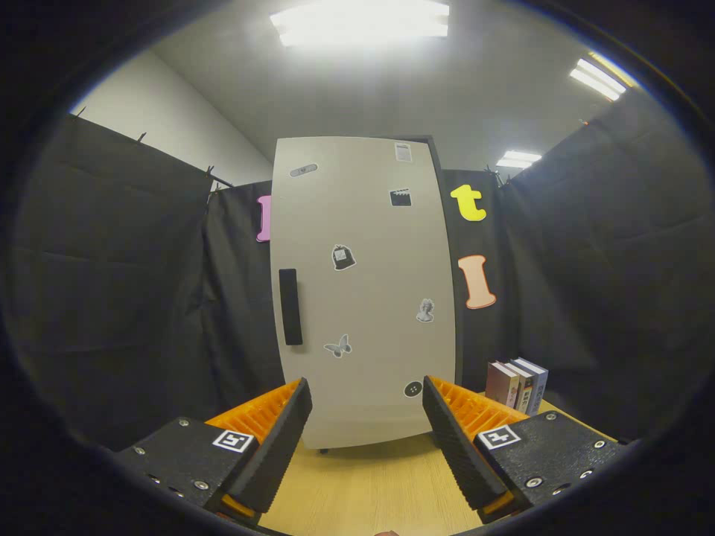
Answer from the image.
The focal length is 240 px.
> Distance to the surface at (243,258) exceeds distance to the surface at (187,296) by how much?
My estimate is 20.1 cm.
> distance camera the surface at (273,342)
Roughly 101.1 cm.
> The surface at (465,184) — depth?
132.9 cm, roughly.
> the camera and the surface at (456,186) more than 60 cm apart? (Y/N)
Y
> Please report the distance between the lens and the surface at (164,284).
Maybe 81.9 cm.
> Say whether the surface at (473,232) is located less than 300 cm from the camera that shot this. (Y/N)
Y
